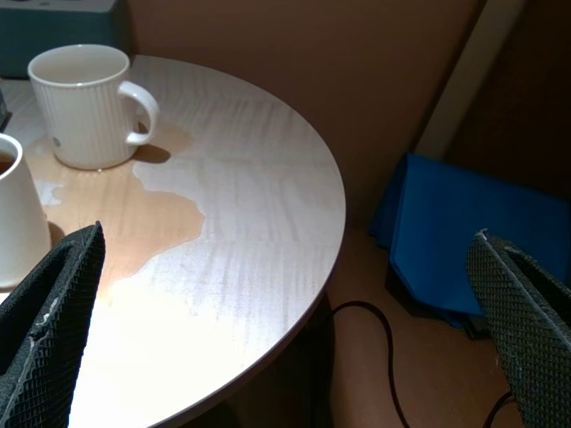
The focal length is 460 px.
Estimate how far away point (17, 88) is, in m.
0.595
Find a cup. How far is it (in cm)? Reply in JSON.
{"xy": [86, 89], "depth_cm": 40.5}
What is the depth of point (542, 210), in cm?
68.4
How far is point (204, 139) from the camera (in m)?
0.516
